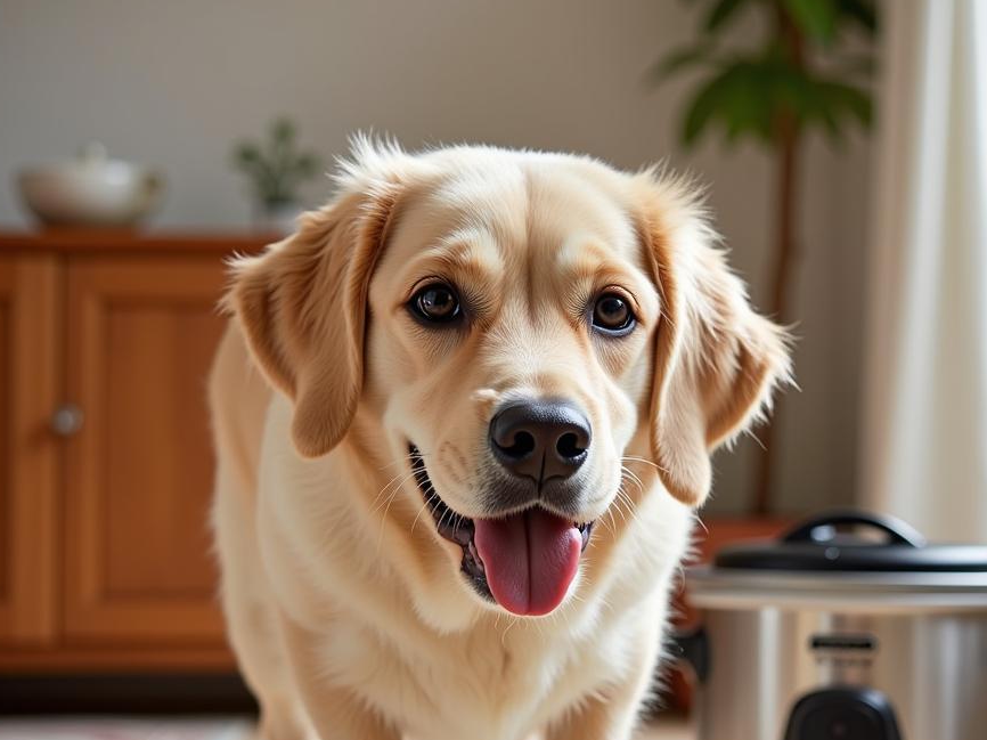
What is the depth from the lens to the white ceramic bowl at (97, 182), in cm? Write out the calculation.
Edge pixels: (16, 187), (162, 187)
Real size parallel to the image plane ≈ 35.5 cm
Size in pixels = 162 - 16 = 146 px
Focal length ≈ 1550 px
Distance = focal length × real size / size in pixels = 1550 × 35.5 / 146 = 376.9 cm
